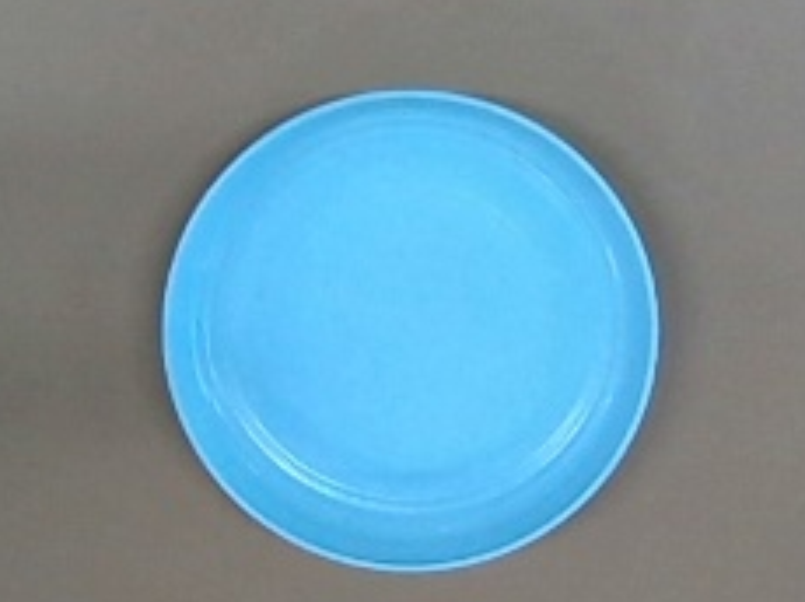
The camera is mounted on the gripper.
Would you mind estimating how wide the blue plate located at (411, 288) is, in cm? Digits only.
19.8
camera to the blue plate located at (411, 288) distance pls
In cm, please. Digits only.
55.9
